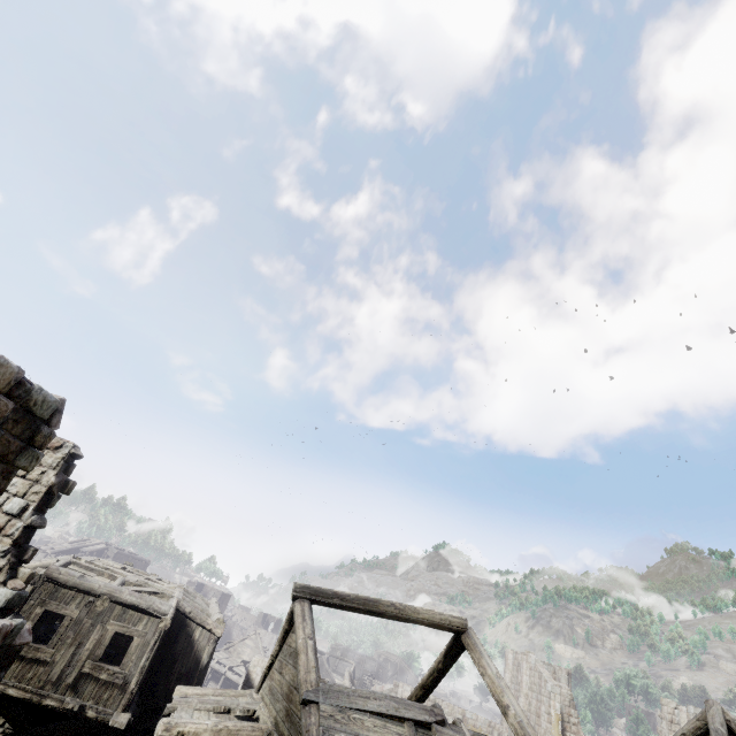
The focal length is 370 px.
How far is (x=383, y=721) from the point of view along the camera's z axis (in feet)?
22.3

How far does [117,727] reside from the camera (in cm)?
1138

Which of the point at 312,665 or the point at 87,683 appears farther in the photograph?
the point at 87,683

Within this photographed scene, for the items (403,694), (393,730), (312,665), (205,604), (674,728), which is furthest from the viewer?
(403,694)

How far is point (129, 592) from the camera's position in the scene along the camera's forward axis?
13.5 metres

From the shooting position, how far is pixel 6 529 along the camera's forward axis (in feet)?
29.4

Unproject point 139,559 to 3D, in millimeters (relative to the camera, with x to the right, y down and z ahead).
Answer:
(-33284, 27918, 53656)

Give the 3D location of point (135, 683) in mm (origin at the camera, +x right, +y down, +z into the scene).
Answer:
(-7856, 10649, 12414)

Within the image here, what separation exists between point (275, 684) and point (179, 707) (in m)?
2.48

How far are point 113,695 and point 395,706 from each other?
11.1 metres

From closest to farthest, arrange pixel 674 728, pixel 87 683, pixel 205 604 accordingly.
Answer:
pixel 87 683 < pixel 205 604 < pixel 674 728

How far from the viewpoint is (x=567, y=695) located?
91.8ft

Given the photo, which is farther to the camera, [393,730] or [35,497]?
[35,497]

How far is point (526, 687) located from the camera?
31.8 meters

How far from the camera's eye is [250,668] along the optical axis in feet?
71.1

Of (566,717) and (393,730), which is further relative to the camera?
(566,717)

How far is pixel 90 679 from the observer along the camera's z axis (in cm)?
1209

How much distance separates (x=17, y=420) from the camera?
612 cm

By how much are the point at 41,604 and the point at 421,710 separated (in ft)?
43.0

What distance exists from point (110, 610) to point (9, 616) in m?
5.82

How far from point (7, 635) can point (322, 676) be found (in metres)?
57.1

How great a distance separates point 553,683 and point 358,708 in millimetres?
31738

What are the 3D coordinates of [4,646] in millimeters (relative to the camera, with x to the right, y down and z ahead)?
(-7534, 5772, 7617)
